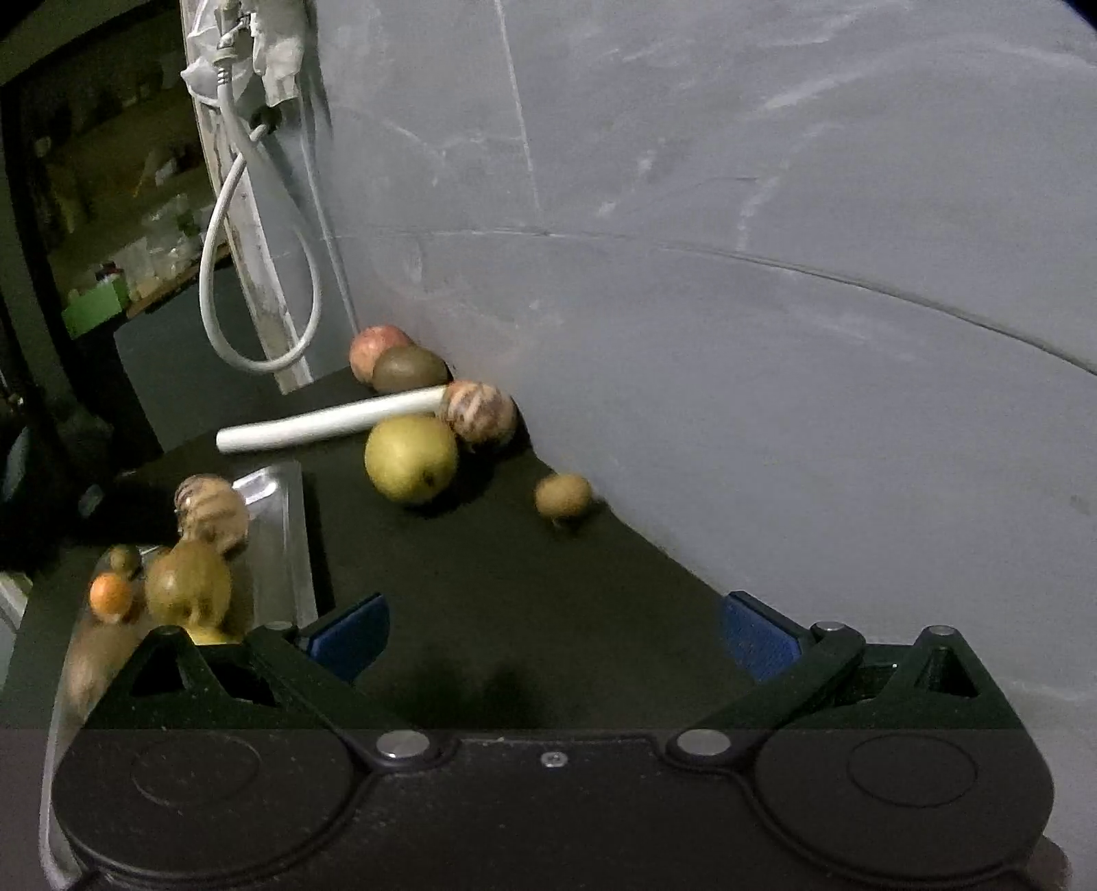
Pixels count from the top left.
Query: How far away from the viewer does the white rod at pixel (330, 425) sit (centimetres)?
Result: Its depth is about 37.8 centimetres.
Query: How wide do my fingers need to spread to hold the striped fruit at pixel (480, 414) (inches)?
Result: Roughly 1.9 inches.
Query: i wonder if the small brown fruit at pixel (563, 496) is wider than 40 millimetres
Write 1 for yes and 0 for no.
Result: 0
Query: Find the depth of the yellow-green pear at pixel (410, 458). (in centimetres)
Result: It's about 26.7 centimetres away.
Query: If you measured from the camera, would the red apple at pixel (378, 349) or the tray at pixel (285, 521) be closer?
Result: The tray, it seems.
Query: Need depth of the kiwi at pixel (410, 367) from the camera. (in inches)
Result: That's 15.2 inches.
